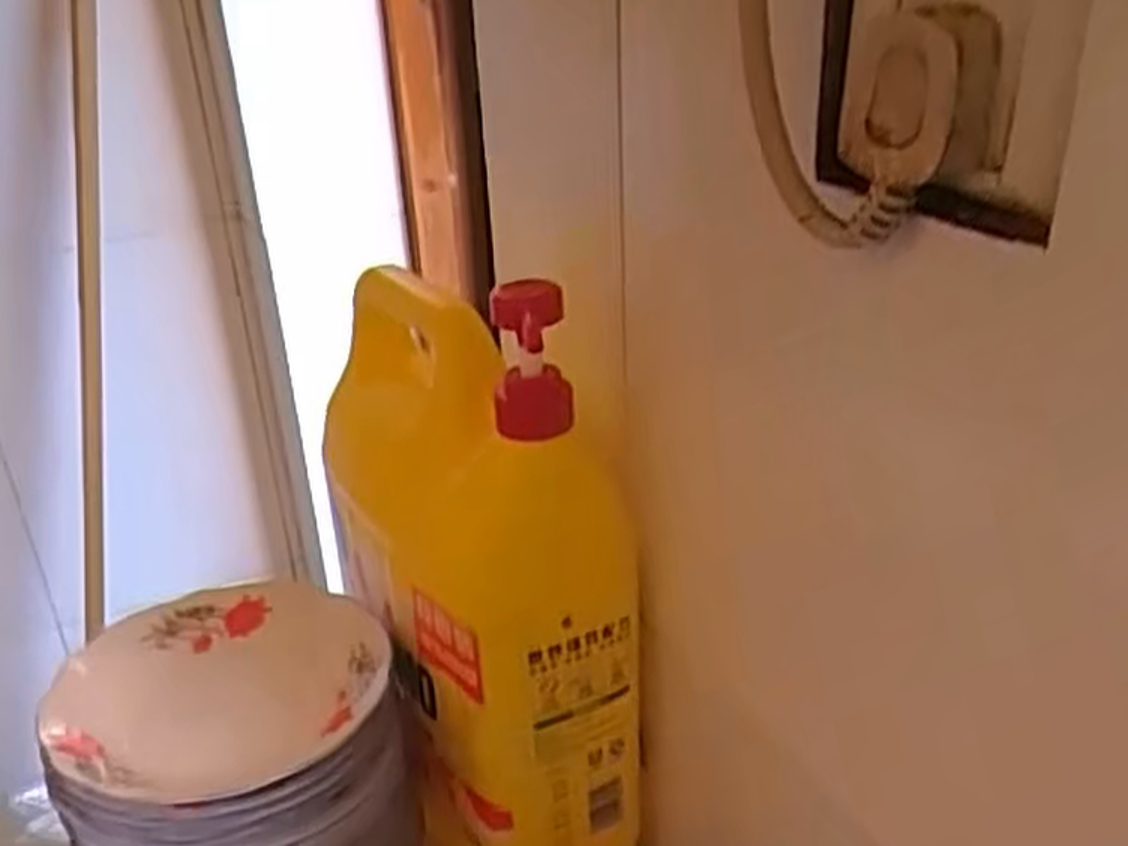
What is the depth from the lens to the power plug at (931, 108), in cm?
32.0
